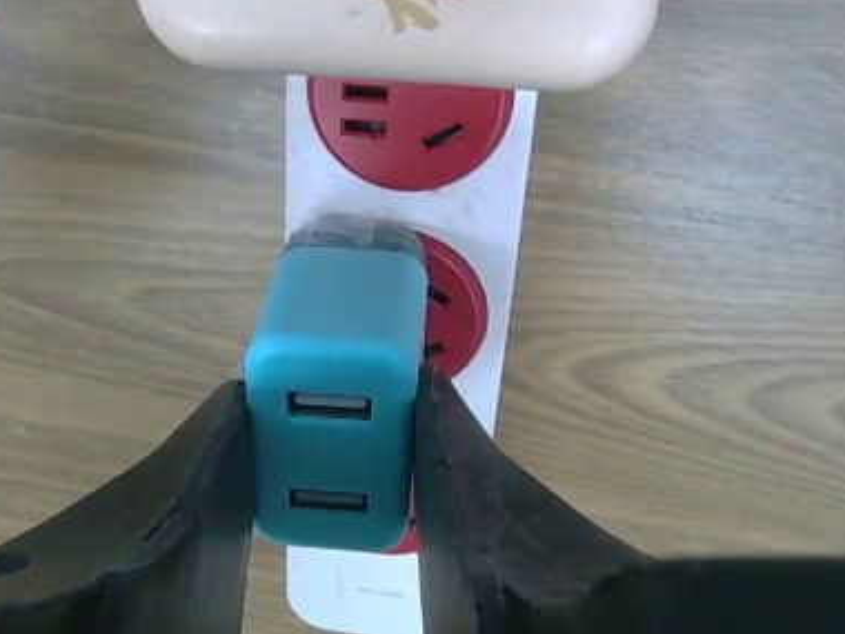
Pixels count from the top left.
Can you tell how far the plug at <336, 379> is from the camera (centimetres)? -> 13 centimetres
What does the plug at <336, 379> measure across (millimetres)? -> 25 millimetres
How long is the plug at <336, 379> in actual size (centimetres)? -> 5 centimetres
